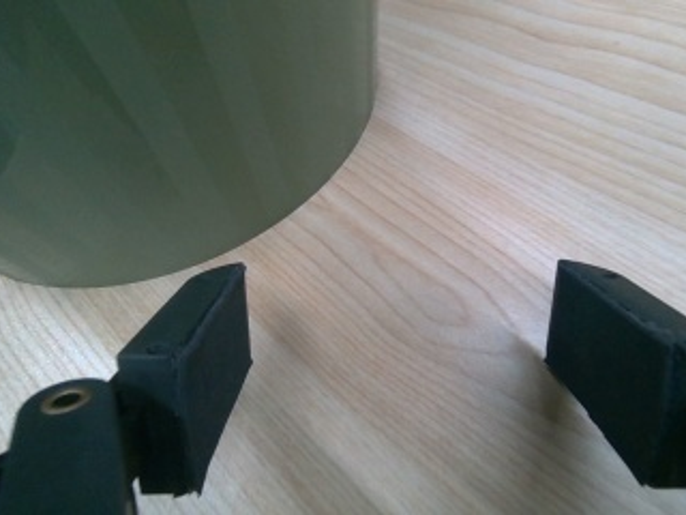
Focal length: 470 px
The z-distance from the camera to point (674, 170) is 12.9 centimetres.
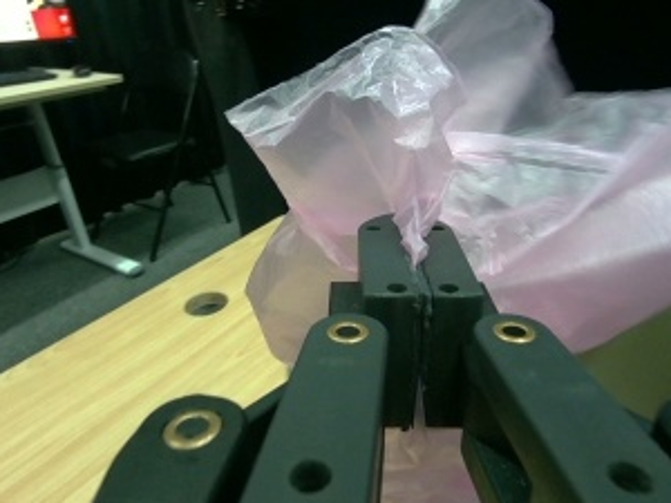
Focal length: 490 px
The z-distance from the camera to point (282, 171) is 13.2 centimetres.
